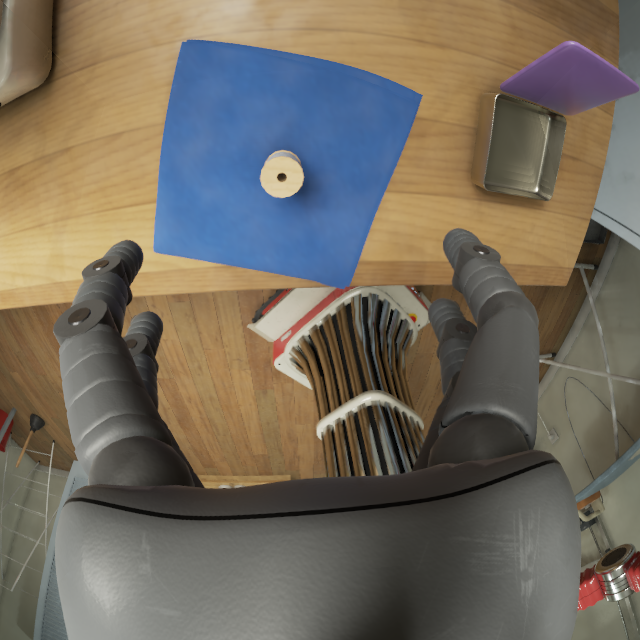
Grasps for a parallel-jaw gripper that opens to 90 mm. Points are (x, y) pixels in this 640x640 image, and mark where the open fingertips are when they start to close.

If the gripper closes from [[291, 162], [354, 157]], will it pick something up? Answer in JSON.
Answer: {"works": false, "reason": "finger_hits_object"}

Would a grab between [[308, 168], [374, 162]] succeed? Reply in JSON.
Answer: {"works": false, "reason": "finger_hits_object"}

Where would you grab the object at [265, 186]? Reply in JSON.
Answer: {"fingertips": [[249, 168], [314, 173]]}

